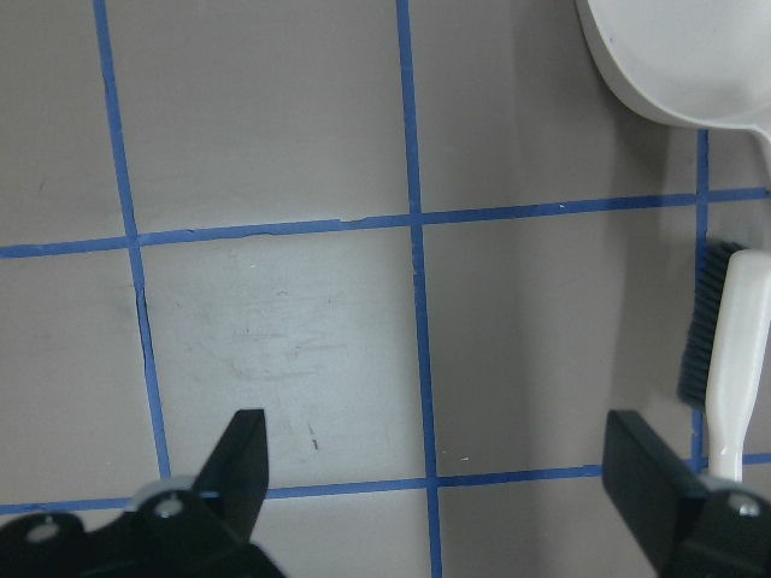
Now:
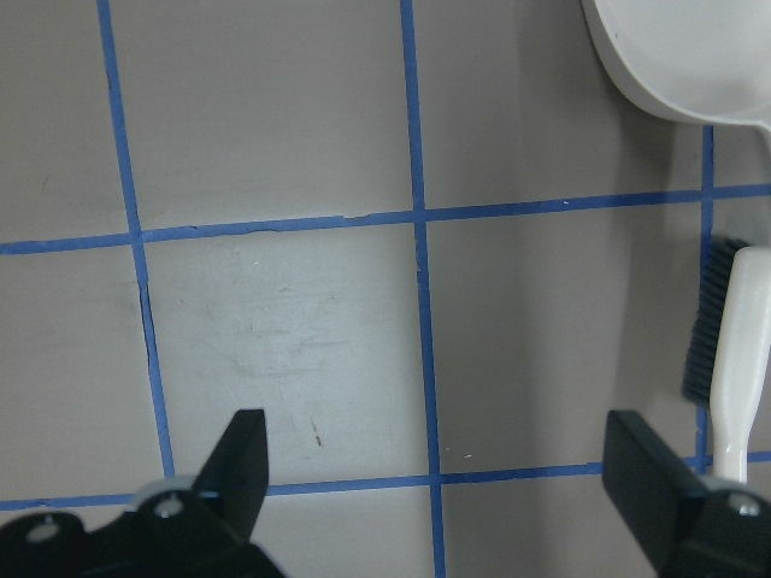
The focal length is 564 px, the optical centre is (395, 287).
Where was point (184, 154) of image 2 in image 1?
[181, 158]
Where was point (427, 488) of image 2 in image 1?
[423, 491]
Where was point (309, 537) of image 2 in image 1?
[305, 540]
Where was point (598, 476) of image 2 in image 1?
[596, 477]
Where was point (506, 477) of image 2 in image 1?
[503, 480]
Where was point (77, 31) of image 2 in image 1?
[74, 35]
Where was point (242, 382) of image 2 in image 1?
[239, 385]
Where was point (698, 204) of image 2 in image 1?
[693, 207]
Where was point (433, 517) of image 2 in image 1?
[430, 520]
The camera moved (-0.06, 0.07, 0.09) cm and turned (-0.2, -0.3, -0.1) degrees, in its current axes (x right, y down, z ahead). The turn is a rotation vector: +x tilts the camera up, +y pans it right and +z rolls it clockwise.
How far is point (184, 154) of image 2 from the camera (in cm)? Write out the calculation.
Same point in image 1: (181, 158)
Lens distortion: small
Corrected for the turn = (181, 158) rotated by (0.2, 0.3, 0.1) degrees = (184, 156)
Shift in y = 156 − 154 = 2 px, too small to triangulate
Estimated depth ≈ 45.9 cm
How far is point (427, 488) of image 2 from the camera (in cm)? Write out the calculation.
Same point in image 1: (423, 491)
Lens distortion: small
Corrected for the turn = (423, 491) rotated by (0.2, 0.3, 0.1) degrees = (426, 489)
Shift in x = 426 − 427 = -1 px, too small to triangulate
Estimated depth ≈ 50.8 cm
